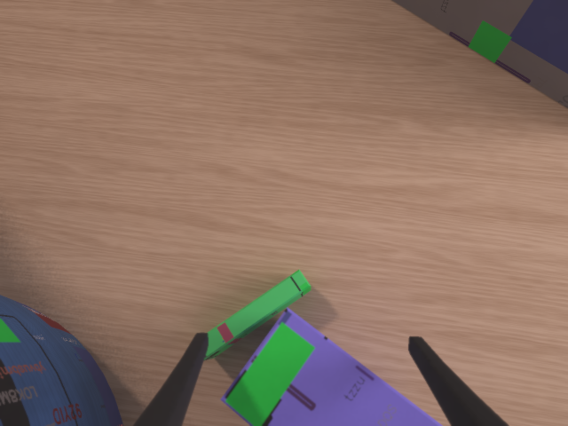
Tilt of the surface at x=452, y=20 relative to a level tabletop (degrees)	90 degrees
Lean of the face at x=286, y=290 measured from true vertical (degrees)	90 degrees
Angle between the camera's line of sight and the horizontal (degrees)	73 degrees
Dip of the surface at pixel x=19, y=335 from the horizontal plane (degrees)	87 degrees
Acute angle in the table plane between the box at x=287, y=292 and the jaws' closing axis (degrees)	35 degrees
